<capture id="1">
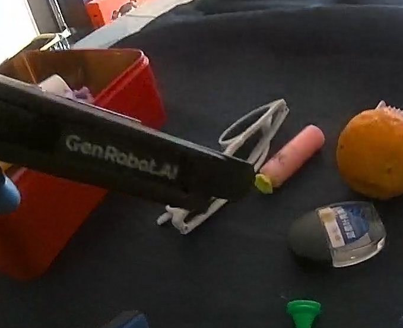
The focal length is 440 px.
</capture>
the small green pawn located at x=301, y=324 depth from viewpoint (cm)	19.8
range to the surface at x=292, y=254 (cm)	24.0
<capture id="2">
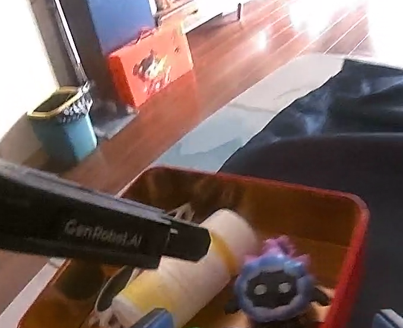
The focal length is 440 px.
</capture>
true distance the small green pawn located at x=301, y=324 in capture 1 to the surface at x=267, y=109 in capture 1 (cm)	17.0
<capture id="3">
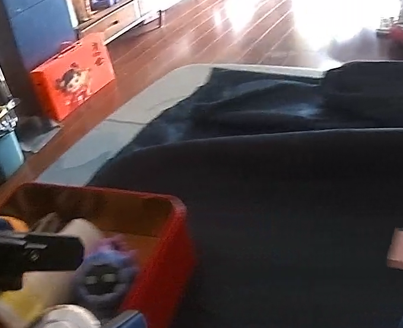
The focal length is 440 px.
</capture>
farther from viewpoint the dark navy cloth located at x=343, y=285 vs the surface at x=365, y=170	surface at x=365, y=170
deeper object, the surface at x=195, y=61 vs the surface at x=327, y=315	surface at x=195, y=61
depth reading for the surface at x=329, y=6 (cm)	321.4
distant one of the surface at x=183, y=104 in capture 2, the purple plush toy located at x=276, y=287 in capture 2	surface at x=183, y=104 in capture 2
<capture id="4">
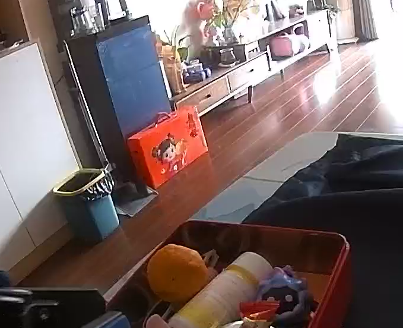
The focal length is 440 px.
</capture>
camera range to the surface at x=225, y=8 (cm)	339.5
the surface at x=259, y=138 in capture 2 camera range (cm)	47.2
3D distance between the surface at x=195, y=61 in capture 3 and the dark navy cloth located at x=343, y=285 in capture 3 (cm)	245.6
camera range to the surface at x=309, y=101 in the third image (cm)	53.0
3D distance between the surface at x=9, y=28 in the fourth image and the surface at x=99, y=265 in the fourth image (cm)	125.4
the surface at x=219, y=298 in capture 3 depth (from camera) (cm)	32.9
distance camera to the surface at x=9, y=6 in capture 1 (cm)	192.7
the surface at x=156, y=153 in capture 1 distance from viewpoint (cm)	14.0
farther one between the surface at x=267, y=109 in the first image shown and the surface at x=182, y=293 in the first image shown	surface at x=267, y=109 in the first image shown
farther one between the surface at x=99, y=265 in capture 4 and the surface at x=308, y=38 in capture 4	surface at x=308, y=38 in capture 4
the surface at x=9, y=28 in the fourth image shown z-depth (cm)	203.1
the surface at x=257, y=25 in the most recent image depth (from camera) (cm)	362.5
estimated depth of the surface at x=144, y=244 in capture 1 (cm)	27.2
